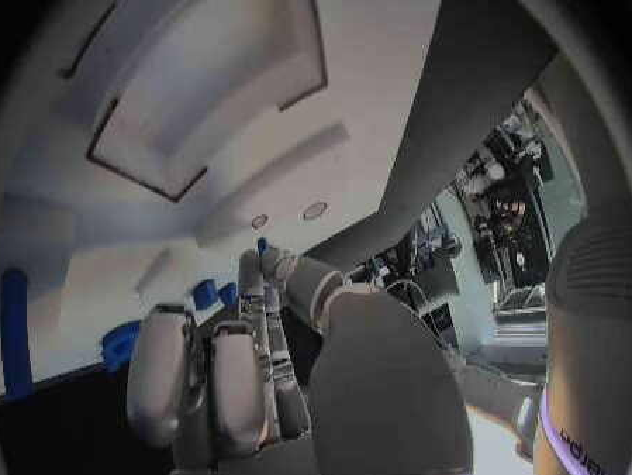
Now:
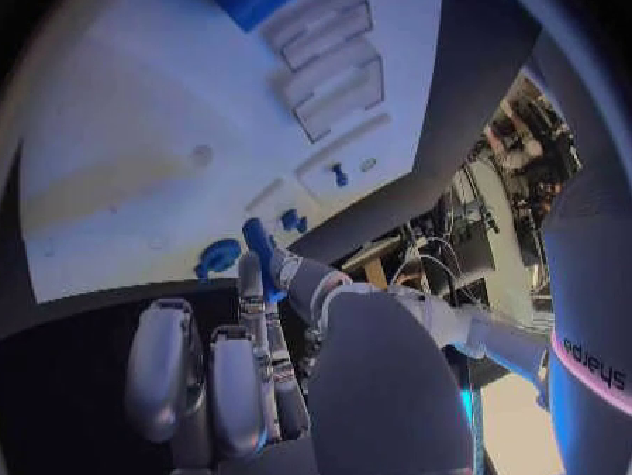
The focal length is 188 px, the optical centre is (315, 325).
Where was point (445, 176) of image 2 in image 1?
[414, 212]
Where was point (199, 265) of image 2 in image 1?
[106, 349]
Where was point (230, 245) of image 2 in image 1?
[133, 330]
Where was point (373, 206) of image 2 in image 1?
[329, 251]
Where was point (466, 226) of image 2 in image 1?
[429, 253]
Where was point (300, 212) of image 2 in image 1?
[223, 276]
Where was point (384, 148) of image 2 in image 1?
[339, 184]
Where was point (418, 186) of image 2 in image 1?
[384, 225]
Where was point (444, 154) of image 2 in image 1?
[418, 188]
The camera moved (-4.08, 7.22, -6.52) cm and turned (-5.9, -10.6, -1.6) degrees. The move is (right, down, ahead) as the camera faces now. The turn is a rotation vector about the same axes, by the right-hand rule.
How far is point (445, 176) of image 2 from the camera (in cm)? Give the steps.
Match in image 1: (414, 212)
Lens distortion: too large to triangulate
Depth by eye ≈ 34.3 cm
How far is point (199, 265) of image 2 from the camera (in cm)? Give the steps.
Match in image 1: (106, 349)
Lens distortion: too large to triangulate
Depth by eye ≈ 24.9 cm
